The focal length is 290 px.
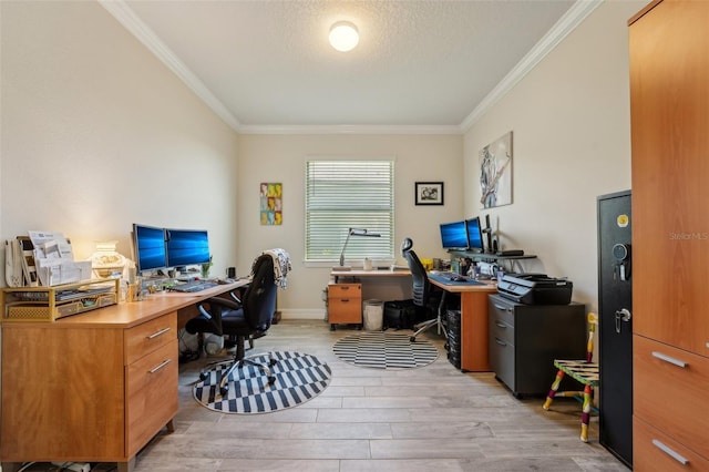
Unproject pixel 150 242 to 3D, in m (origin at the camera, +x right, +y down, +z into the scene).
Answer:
(-1.51, 0.05, 2.16)

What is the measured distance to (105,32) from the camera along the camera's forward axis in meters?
1.96

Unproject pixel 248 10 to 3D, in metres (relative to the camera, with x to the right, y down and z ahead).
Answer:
(-0.74, -1.58, 2.05)

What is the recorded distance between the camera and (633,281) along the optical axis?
4.25 feet

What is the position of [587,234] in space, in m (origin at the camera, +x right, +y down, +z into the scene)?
(1.60, -0.01, 2.01)

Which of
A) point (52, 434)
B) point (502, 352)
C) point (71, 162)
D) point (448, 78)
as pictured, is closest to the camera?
point (52, 434)

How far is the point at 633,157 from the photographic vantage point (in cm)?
127

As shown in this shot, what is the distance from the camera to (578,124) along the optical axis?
2.09m

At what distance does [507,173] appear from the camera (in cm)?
300

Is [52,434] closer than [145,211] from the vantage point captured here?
Yes

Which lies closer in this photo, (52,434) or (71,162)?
(52,434)

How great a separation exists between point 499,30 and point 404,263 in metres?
2.86

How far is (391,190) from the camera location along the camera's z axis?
4.28 metres

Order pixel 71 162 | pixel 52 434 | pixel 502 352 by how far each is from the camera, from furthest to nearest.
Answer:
1. pixel 502 352
2. pixel 71 162
3. pixel 52 434

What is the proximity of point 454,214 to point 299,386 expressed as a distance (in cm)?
311

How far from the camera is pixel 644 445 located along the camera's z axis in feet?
4.04

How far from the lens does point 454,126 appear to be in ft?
13.8

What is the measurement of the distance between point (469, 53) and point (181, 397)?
3.60 meters

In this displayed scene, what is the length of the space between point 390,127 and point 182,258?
123 inches

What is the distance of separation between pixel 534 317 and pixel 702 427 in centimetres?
103

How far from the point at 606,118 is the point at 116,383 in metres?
3.09

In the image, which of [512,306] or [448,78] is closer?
[512,306]

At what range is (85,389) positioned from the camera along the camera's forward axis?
1333 millimetres
